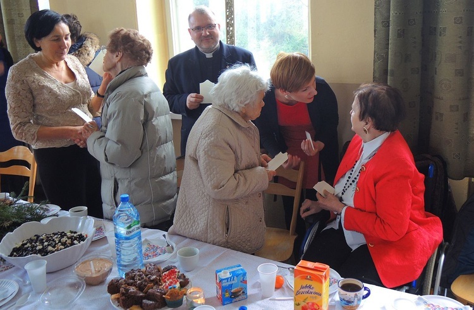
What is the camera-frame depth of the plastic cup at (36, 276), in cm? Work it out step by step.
Edge pixels: (36, 259), (36, 293)
True size parallel to the image plane ≈ 10.6 cm
Size in pixels = 293 − 259 = 34 px
Focal length ≈ 410 px
Distance = focal length × true size ÷ size in pixels = 410 × 10.6 ÷ 34 = 127.8 cm
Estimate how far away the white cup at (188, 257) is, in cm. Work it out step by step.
Edge pixels: (188, 246), (188, 271)
True size parallel to the image plane ≈ 8.7 cm
Size in pixels = 271 − 246 = 25 px
Distance = focal length × true size ÷ size in pixels = 410 × 8.7 ÷ 25 = 142.7 cm
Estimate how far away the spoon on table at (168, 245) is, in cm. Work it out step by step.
Edge pixels: (165, 233), (170, 253)
True size parallel to the image plane ≈ 7.6 cm
Size in pixels = √((170 − 165)² + (253 − 233)²) = 21 px
Distance = focal length × true size ÷ size in pixels = 410 × 7.6 ÷ 21 = 148.4 cm
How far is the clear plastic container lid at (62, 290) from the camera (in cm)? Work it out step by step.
Edge pixels: (42, 293), (82, 293)
True size parallel to the image plane ≈ 12.5 cm
Size in pixels = 82 − 42 = 40 px
Distance = focal length × true size ÷ size in pixels = 410 × 12.5 ÷ 40 = 128.1 cm
